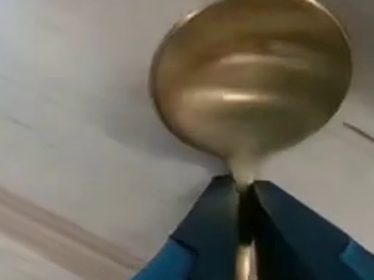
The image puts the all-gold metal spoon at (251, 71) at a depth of 10.2 centimeters.
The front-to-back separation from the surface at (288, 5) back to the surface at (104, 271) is 2.3 centimeters.
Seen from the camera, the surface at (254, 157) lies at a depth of 10.8 centimeters.
